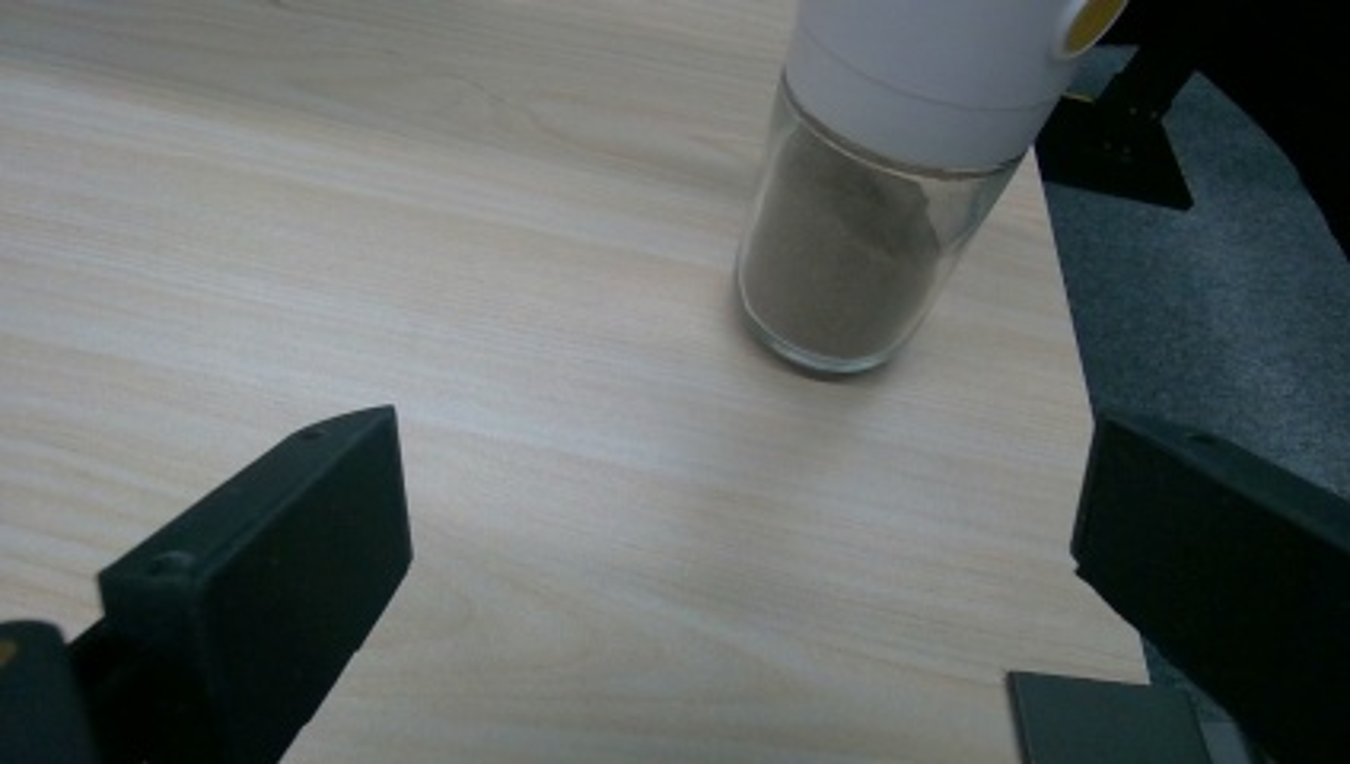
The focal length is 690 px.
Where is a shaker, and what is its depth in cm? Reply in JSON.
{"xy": [877, 205], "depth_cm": 15.1}
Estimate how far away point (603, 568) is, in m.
0.160
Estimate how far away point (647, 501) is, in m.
0.171
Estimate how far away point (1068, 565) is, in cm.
17.2
